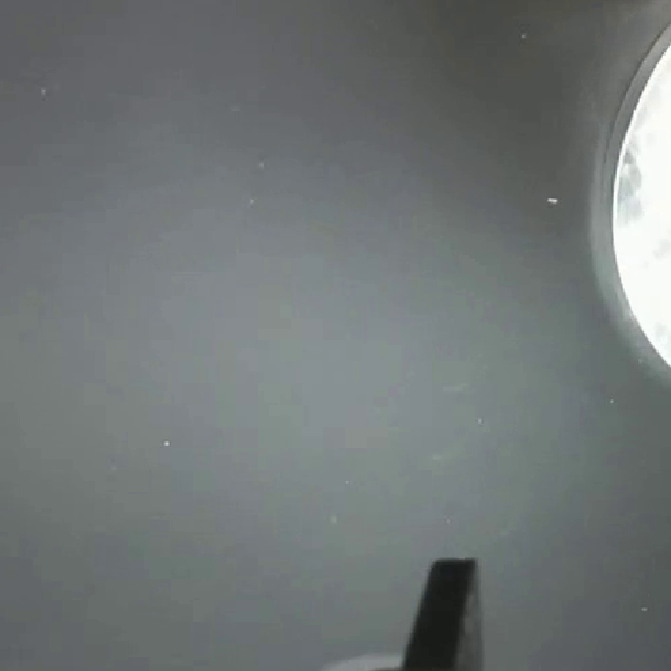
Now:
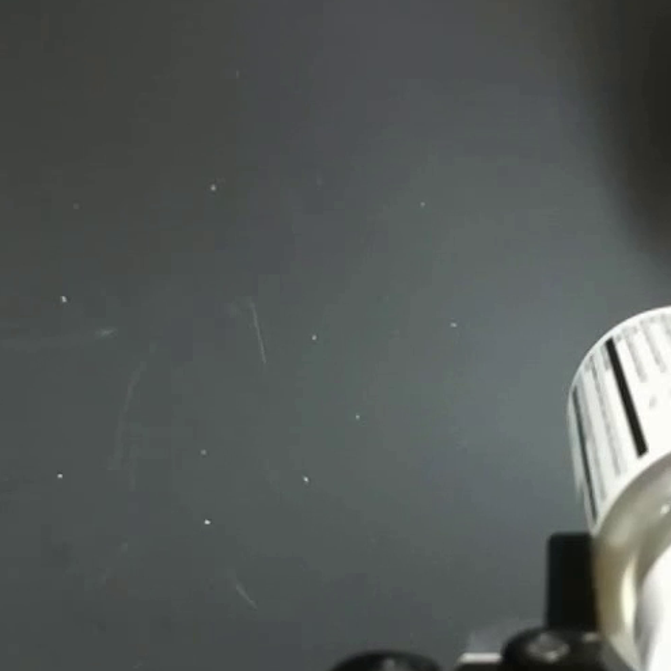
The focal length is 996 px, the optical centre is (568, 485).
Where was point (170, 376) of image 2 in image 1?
out of view
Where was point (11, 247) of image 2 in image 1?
out of view
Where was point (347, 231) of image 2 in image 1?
out of view
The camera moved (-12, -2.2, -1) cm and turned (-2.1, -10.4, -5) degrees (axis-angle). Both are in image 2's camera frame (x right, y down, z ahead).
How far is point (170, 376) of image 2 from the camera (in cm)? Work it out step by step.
Same point in image 1: out of view, so can't triangulate
Estimated depth ≈ 35.3 cm
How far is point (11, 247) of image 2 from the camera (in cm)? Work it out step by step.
Same point in image 1: out of view, so can't triangulate
Estimated depth ≈ 33.3 cm
